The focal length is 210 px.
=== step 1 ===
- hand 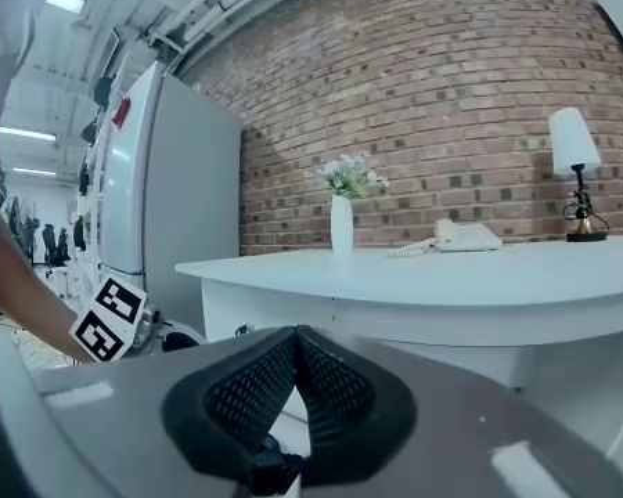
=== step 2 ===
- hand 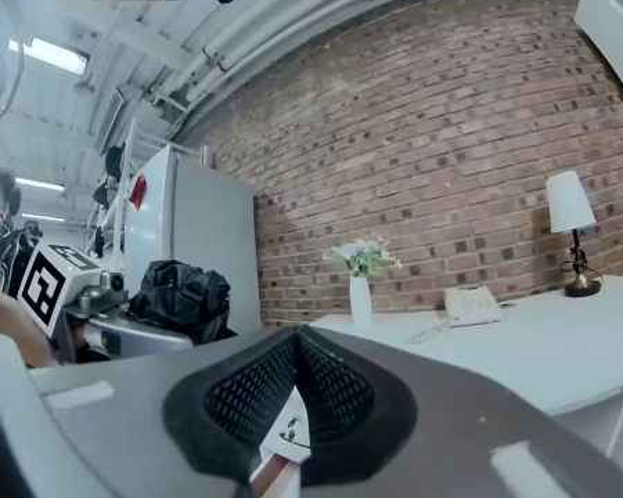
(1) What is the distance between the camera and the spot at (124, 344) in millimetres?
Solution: 126 millimeters
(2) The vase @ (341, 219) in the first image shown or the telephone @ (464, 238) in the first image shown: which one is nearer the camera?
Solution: The telephone
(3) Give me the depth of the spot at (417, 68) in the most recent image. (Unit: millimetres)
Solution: 754 millimeters
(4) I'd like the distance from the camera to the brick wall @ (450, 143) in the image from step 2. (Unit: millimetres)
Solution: 724 millimeters
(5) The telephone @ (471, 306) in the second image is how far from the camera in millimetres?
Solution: 573 millimeters
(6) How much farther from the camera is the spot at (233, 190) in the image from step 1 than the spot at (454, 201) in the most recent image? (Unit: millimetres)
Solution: 272 millimeters
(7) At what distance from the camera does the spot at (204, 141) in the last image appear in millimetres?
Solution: 1607 millimeters
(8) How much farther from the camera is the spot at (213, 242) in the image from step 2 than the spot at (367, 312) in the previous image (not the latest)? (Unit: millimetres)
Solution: 606 millimeters
